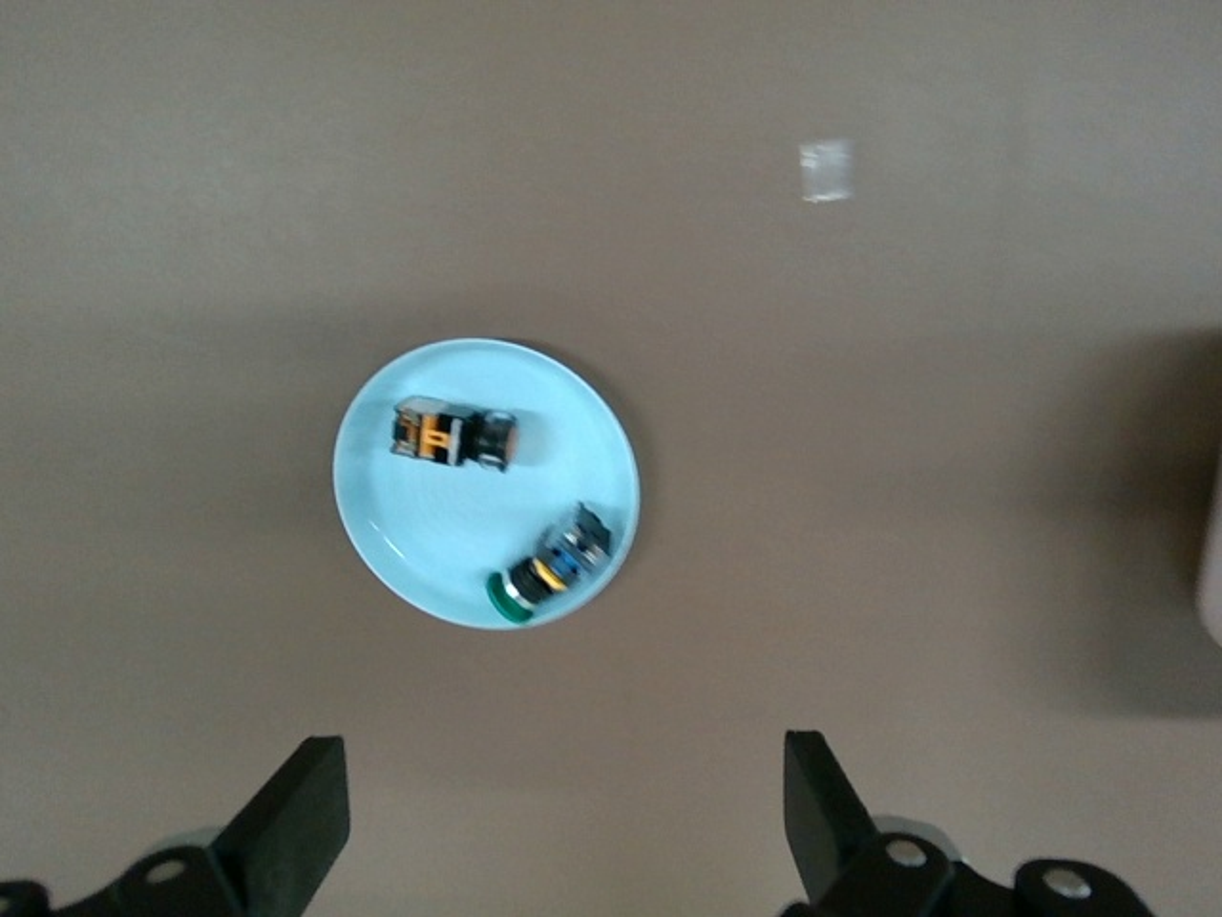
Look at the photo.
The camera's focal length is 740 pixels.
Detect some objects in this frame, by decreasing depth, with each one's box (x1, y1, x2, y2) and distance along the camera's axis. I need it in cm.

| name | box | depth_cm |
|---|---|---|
| light blue plate | [334, 338, 640, 629] | 47.3 |
| clear tape piece | [800, 139, 853, 203] | 39.4 |

